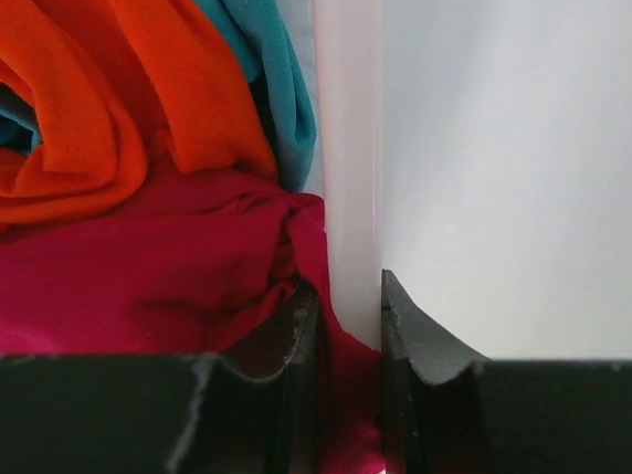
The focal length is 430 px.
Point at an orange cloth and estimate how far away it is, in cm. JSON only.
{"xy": [128, 75], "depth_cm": 13.3}
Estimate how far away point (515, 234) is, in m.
0.21
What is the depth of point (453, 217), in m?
0.21
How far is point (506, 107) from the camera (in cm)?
18.6
